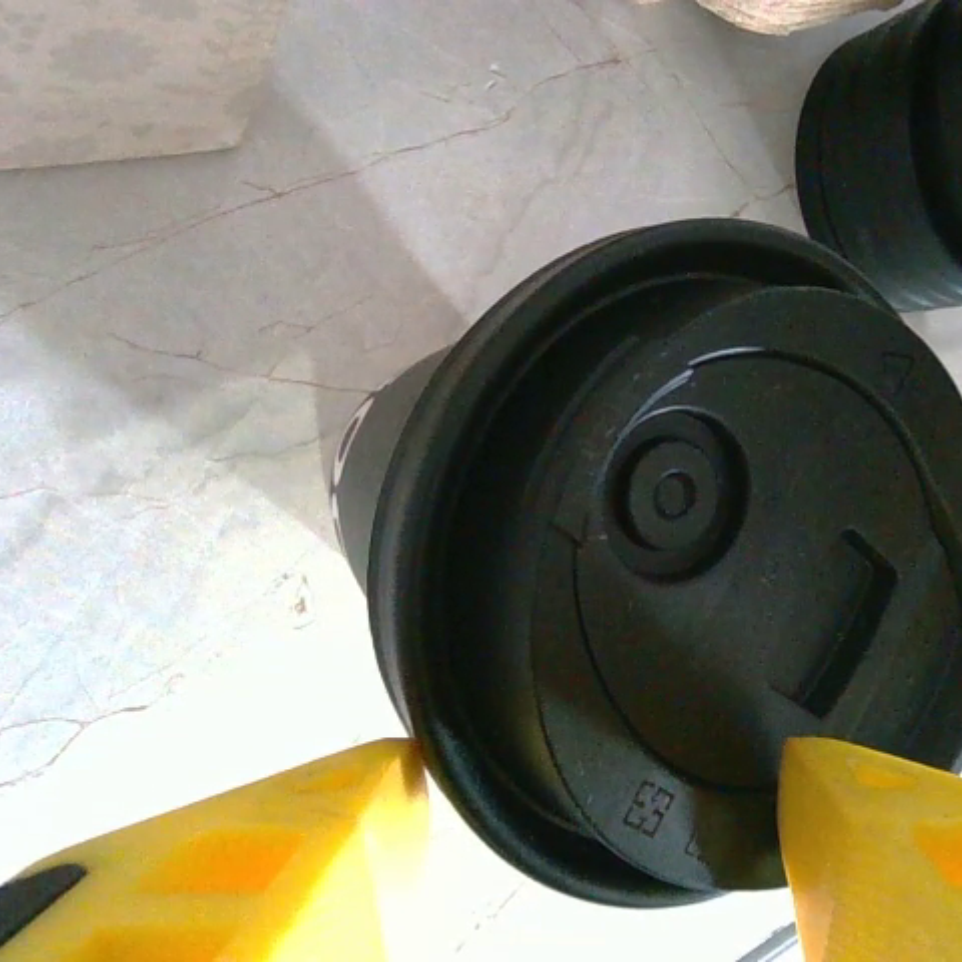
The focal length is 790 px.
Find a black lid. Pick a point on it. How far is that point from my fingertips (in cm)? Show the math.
Where the fingertips would meet: at (600, 781), depth ≈ 9.3 cm
Black lid: at (726, 562), depth ≈ 8.5 cm
Forward = object depth − fingertip depth = 8.5 − 9.3 = -0.8 cm
Right of the fingertips ≈ 1.3 cm
Down from the fingertips ≈ -2.7 cm
Straight-line distance = √(forward² + right² + down²) = √((-0.8)² + 1.3² + (-2.7)²) = 3.1 cm
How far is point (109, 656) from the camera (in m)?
0.164
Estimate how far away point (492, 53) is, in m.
0.191
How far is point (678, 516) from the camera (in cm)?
8.2
